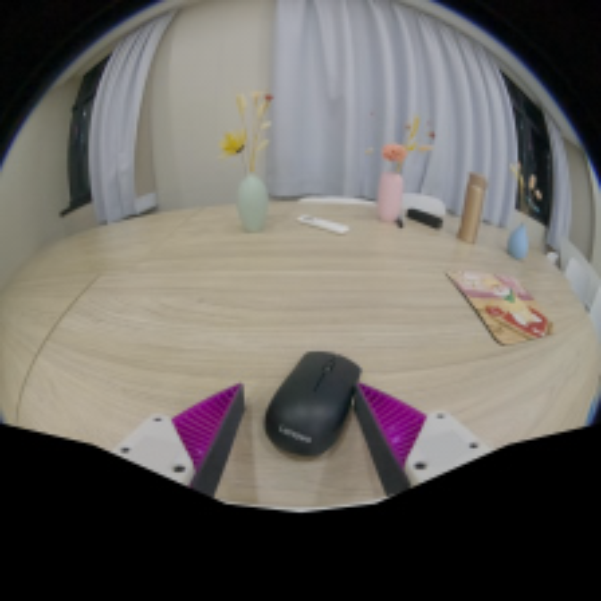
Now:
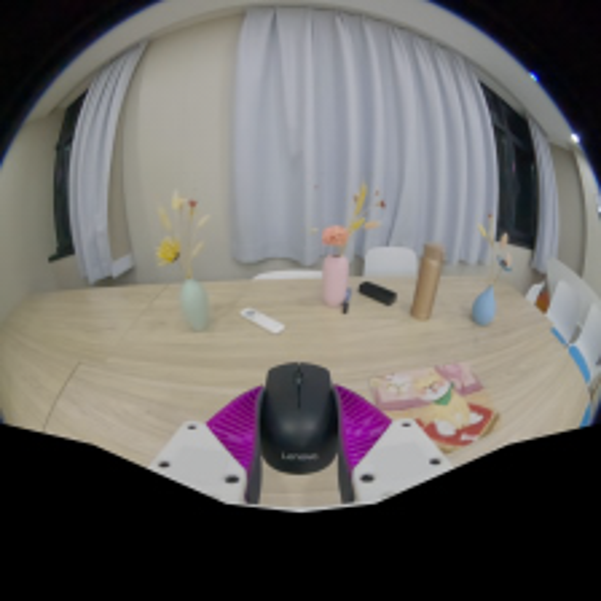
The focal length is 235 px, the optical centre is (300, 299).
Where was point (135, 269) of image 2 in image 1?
[159, 208]
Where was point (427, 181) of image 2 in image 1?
[455, 139]
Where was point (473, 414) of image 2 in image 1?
[534, 316]
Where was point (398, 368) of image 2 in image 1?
[465, 269]
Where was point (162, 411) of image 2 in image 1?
[221, 297]
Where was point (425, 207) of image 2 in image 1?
[453, 162]
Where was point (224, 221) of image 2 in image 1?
[259, 157]
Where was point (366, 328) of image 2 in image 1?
[424, 240]
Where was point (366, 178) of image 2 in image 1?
[400, 127]
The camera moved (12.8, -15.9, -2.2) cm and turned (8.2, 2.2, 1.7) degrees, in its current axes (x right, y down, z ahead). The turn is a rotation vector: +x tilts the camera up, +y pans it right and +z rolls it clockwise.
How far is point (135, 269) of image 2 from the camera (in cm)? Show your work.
Match in image 1: (159, 208)
Lens distortion: too large to triangulate
Depth by eye ≈ 118.8 cm
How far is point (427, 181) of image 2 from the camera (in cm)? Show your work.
Match in image 1: (455, 139)
Lens distortion: too large to triangulate
Depth by eye ≈ 106.3 cm
